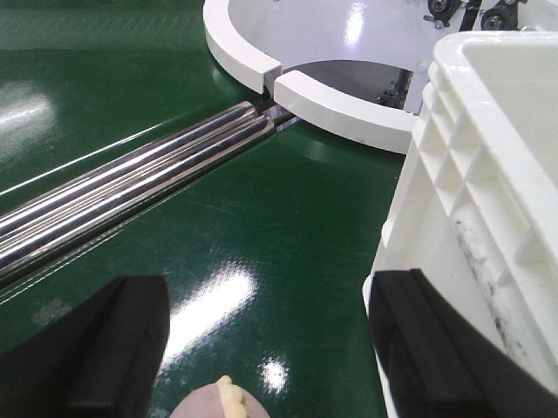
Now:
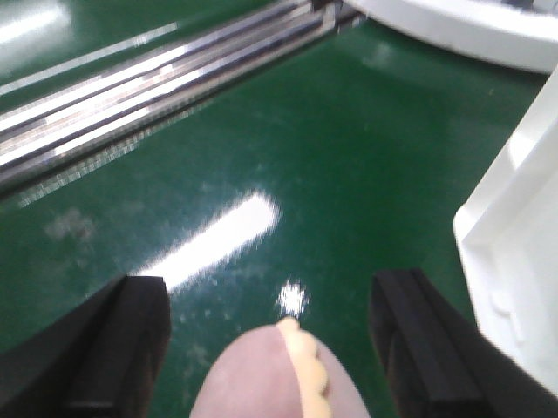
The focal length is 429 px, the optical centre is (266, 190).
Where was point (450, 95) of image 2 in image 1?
[364, 182]
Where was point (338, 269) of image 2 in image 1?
[274, 334]
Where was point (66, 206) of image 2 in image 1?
[50, 296]
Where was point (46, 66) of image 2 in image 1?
[32, 174]
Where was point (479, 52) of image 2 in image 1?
[386, 146]
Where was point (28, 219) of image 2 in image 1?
[18, 308]
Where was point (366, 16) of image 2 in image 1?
[299, 118]
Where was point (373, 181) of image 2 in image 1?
[303, 258]
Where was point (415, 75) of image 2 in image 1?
[337, 166]
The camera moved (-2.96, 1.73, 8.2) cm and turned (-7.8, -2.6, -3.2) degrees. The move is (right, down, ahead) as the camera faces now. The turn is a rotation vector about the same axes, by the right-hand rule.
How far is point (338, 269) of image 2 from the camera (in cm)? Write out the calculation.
Match in image 1: (274, 334)
Lens distortion: small
Without the rotation = (274, 334) rotated by (7.8, 2.6, 3.2) degrees = (287, 272)
Shift in x = 287 - 338 = -51 px
Pixels from centre = 287 - 266 = 21 px
Depth = (focal length * move right - pixels from centre * move ahead) / shift = (429 * (-2.96) - 21 * 8.2) / (-51) = (-1269.84 - 172.2) / (-51) = -1442.04 / (-51) = 28.3 cm
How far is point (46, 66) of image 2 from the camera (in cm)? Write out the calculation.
Match in image 1: (32, 174)
Lens distortion: small
Without the rotation = (32, 174) rotated by (7.8, 2.6, 3.2) degrees = (56, 103)
Shift in y = 103 - 66 = 37 px
Pixels from centre = 103 - 190 = -87 px
Depth = (focal length * move down - pixels from centre * move ahead) / shift = (429 * 1.73 - (-87) * 8.2) / 37 = (742.17 - (-713.4)) / 37 = 1455.57 / 37 = 39.3 cm
